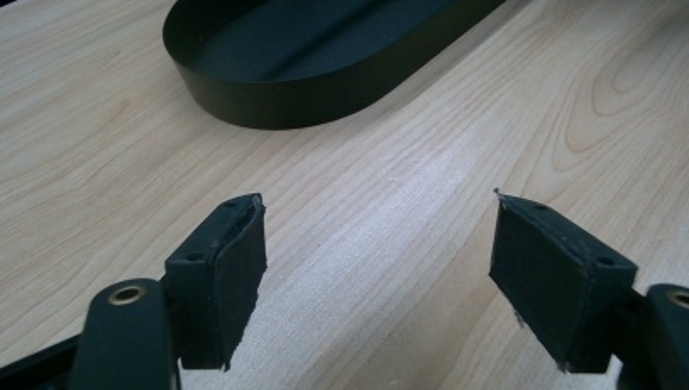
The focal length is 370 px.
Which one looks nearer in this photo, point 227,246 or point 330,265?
point 227,246

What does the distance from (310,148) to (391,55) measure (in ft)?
0.211

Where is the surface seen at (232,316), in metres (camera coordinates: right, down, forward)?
(-0.024, 0.026, 0.078)

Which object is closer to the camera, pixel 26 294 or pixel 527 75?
pixel 26 294

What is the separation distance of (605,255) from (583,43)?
19.9cm

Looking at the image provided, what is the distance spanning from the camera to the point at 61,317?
148 mm

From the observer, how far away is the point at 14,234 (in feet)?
0.579

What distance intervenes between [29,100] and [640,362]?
1.080 feet

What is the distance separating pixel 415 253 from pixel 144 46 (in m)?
0.248

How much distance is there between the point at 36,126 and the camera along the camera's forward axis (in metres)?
0.225

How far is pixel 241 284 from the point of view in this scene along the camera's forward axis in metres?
0.083

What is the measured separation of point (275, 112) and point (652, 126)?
0.182 m

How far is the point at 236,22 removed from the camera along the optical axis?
0.265 m

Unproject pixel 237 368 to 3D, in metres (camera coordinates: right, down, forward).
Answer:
(-0.038, 0.061, 0.129)

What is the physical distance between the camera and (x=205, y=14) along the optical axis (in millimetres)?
251

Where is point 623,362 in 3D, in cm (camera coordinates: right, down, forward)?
(5.1, 3.0, 6.6)

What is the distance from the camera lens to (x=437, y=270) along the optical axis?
0.142m

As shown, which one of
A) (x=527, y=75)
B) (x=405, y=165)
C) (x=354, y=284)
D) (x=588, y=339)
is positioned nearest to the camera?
(x=588, y=339)

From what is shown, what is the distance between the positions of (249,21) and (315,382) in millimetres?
242

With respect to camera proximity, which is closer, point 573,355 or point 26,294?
point 573,355

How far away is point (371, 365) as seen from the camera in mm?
125

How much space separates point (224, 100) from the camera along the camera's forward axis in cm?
19.1

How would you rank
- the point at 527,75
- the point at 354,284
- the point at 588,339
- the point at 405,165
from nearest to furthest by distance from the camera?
1. the point at 588,339
2. the point at 354,284
3. the point at 405,165
4. the point at 527,75
